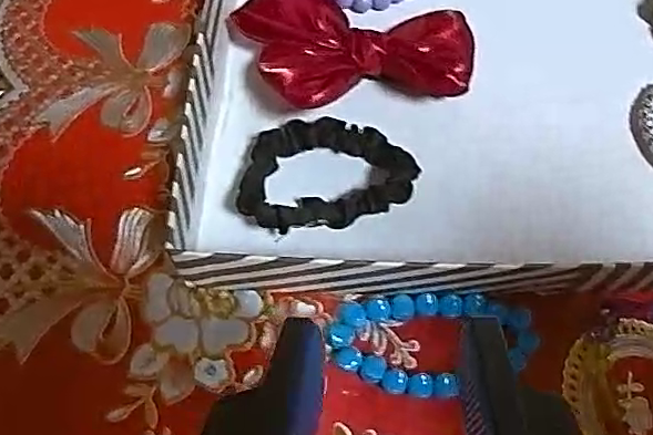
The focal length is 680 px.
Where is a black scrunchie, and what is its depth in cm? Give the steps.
Location: (297, 136)
Opposite edges: (241, 181), (417, 164)
Size in pixels = √((417 - 241)² + (181 - 164)²) = 177 px
True size ≈ 7.2 cm
Depth = focal length × true size / size in pixels = 680 × 7.2 / 177 = 27.7 cm
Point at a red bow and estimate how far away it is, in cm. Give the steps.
Location: (310, 57)
Opposite edges: (262, 48), (471, 30)
Size in pixels = √((471 - 262)² + (48 - 30)²) = 210 px
True size ≈ 9.7 cm
Depth = focal length × true size / size in pixels = 680 × 9.7 / 210 = 31.4 cm
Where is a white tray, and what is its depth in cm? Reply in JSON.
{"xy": [538, 192], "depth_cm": 28.8}
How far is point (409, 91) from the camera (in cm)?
30.9
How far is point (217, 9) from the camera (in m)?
0.30
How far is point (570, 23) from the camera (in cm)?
33.9
